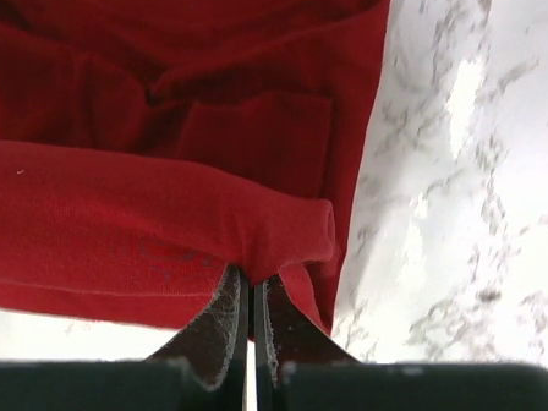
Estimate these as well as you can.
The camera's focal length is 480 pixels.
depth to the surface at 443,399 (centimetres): 3
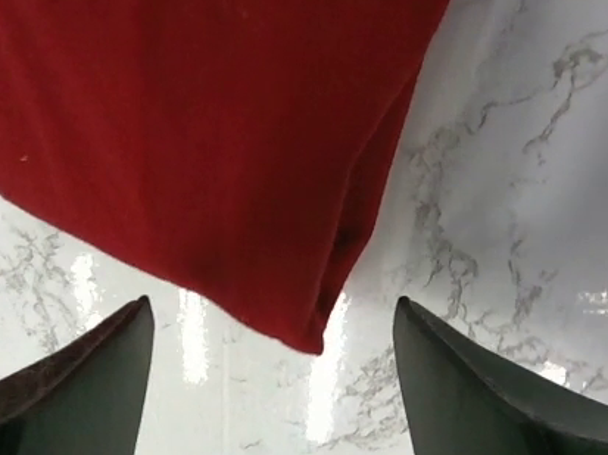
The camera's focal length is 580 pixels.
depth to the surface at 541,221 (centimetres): 14
